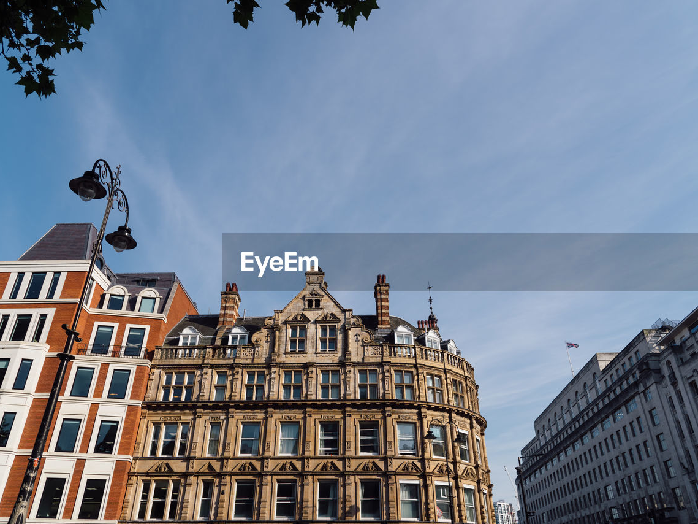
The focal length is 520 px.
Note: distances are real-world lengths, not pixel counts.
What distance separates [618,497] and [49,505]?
6963 centimetres

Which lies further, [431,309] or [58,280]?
[431,309]

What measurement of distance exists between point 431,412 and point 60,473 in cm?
2555

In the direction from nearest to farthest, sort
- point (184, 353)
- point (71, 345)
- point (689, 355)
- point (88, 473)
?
point (71, 345) → point (88, 473) → point (184, 353) → point (689, 355)

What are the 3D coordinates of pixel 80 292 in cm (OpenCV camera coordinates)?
(-2053, 233, 3921)

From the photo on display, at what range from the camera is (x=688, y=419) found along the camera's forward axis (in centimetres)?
5579

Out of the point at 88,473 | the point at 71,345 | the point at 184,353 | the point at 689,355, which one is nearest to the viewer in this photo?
the point at 71,345

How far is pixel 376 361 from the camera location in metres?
39.4

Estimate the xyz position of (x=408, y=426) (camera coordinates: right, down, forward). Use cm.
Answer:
(429, 1189, 3745)

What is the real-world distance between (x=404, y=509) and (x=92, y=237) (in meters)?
32.9

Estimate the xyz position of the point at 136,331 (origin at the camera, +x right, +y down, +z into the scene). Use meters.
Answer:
(-16.67, 5.47, 40.37)

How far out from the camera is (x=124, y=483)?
34428 millimetres

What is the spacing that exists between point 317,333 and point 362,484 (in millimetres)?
11554

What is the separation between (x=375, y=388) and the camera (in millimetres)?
38475

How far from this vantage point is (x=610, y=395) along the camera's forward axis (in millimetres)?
75540

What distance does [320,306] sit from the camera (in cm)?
4243

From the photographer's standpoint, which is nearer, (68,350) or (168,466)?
(68,350)

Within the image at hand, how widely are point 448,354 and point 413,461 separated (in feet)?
30.4

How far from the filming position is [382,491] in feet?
113

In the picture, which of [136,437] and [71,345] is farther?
[136,437]

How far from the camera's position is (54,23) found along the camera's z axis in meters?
8.09

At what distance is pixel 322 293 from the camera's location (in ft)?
141

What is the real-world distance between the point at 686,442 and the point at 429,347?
36.1 metres
